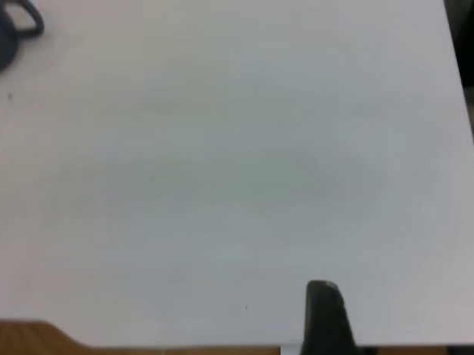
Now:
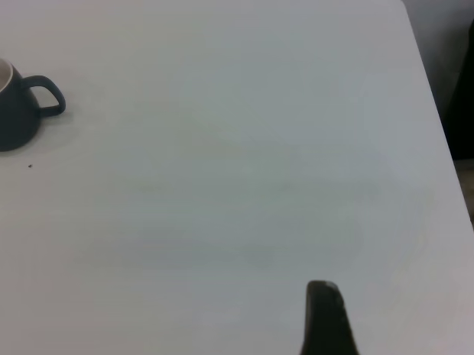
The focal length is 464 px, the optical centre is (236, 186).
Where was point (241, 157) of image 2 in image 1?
[238, 89]
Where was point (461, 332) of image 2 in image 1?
[459, 277]
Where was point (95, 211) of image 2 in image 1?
[81, 146]
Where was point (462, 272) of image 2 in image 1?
[465, 215]
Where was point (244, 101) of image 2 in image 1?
[242, 24]
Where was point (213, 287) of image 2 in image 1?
[207, 228]
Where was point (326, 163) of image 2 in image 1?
[329, 97]
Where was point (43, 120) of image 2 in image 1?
[20, 43]
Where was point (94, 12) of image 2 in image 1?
out of view
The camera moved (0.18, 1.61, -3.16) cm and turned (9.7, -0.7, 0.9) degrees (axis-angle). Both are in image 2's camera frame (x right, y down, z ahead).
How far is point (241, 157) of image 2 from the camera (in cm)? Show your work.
In image 1: (238, 89)
Lens distortion: small
Corrected for the turn = (238, 89) rotated by (-9.7, 0.7, -0.9) degrees = (243, 169)
Shift in y = 169 − 157 = 12 px
Pixels from centre = 169 − 186 = -17 px
Depth = (focal length × move down − pixels from centre × move ahead) ÷ shift = (464 × 1.61 − (-17) × (-3.16)) ÷ 12 = (747.04 − 53.72) ÷ 12 = 693.32 ÷ 12 = 57.8 cm
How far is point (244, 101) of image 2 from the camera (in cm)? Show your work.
In image 1: (242, 24)
Lens distortion: small
Corrected for the turn = (242, 24) rotated by (-9.7, 0.7, -0.9) degrees = (245, 108)
Shift in y = 108 − 101 = 7 px, too small to triangulate
Depth ≈ 61.6 cm
